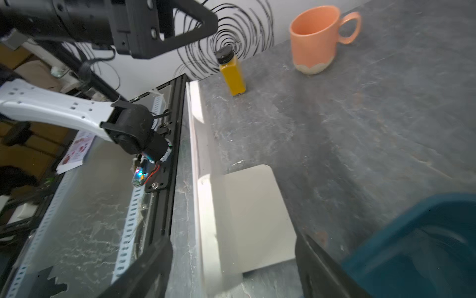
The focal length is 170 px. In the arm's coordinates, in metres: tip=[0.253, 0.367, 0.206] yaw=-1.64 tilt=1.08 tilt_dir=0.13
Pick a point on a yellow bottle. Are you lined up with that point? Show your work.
Yellow bottle: pixel (230, 68)
Going straight down, the gripper lands at: (277, 257)
Offset right in the image ~ -0.052 m
Offset up in the image ~ 0.348 m
Image right, in the arm's axes = (cos(yaw), sin(yaw)) = (cos(-1.64), sin(-1.64)) = (-0.069, -0.998)
Image up, in the arm's axes = (-sin(yaw), cos(yaw)) = (0.998, -0.069)
Move = offset right * image right + offset up * image up = -0.052 * (-0.069, -0.998) + 0.348 * (0.998, -0.069) = (0.351, 0.028) m
Target = tip + move = (0.253, 0.367) + (0.351, 0.028) = (0.604, 0.395) m
Length of the move = sqrt(0.351**2 + 0.028**2) = 0.352 m
Lined up (within 0.02 m)? 0.352 >= 0.02, so no
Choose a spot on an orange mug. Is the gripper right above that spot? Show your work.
Orange mug: pixel (314, 26)
Going straight down, the gripper lands at: (277, 257)
Offset right in the image ~ 0.144 m
Offset up in the image ~ 0.401 m
Image right, in the arm's axes = (cos(yaw), sin(yaw)) = (cos(-1.64), sin(-1.64)) = (-0.069, -0.998)
Image up, in the arm's axes = (-sin(yaw), cos(yaw)) = (0.998, -0.069)
Move = offset right * image right + offset up * image up = 0.144 * (-0.069, -0.998) + 0.401 * (0.998, -0.069) = (0.390, -0.171) m
Target = tip + move = (0.253, 0.367) + (0.390, -0.171) = (0.643, 0.196) m
Length of the move = sqrt(0.390**2 + (-0.171)**2) = 0.426 m
Lined up (within 0.02 m)? 0.426 >= 0.02, so no
